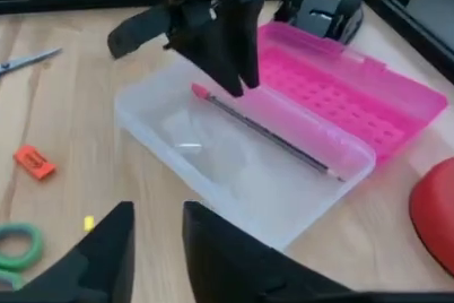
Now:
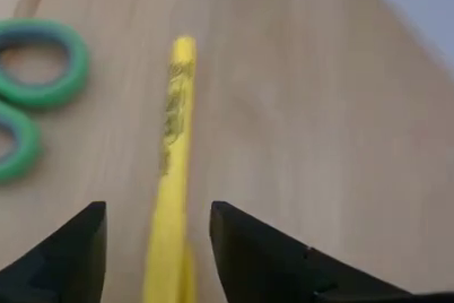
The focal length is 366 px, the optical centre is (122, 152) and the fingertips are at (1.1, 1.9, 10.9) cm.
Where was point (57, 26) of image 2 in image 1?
[23, 224]
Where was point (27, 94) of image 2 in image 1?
[14, 262]
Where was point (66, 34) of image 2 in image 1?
[29, 227]
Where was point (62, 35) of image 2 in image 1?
[27, 228]
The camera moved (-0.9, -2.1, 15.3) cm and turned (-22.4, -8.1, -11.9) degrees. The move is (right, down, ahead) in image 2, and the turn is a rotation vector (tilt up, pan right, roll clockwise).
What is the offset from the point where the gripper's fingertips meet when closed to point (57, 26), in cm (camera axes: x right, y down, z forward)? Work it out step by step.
Same point in image 1: (23, 224)
Lens distortion: small
With the camera's turn undone = (23, 224) rotated by (22.4, 8.1, 11.9) degrees = (79, 63)
Disparity in y = 63 − 26 = 37 px
Pixels from centre = 63 − 152 = -89 px
Depth = (focal length × move down − pixels from centre × move ahead) / disparity = (366 × (-2.1) − (-89) × 15.3) / 37 = (-768.6 − (-1361.7)) / 37 = 593.1 / 37 = 16.0 cm
Right of the camera = (x − centre x) × depth / focal length = (57 − 122) × 16.0 / 366 = -2.8 cm
Down from the camera = (y − centre y) × depth / focal length = (26 − 152) × 16.0 / 366 = -5.5 cm
From the fingertips = (right, down, depth) − fingertips = (-2.8, -5.5, 16.0) − (1.1, 1.9, 10.9) = (-3.9, -7.4, 5.1) cm
Is that point where the fingertips would close? no
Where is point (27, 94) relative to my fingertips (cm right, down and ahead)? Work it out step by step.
Same point in image 1: (14, 262)
Lens distortion: small
With the camera's turn undone = (14, 262) rotated by (22.4, 8.1, 11.9) degrees = (66, 97)
Disparity in x = 66 − 27 = 39 px
Pixels from centre = 66 − 122 = -56 px
Depth = (focal length × move right − pixels from centre × move ahead) / disparity = (366 × (-0.9) − (-56) × 15.3) / 39 = (-329.4 − (-856.8)) / 39 = 527.4 / 39 = 13.5 cm
Right of the camera = (x − centre x) × depth / focal length = (27 − 122) × 13.5 / 366 = -3.5 cm
Down from the camera = (y − centre y) × depth / focal length = (94 − 152) × 13.5 / 366 = -2.1 cm
From the fingertips = (right, down, depth) − fingertips = (-3.5, -2.1, 13.5) − (1.1, 1.9, 10.9) = (-4.6, -4.0, 2.6) cm
Is that point where the fingertips would close? no
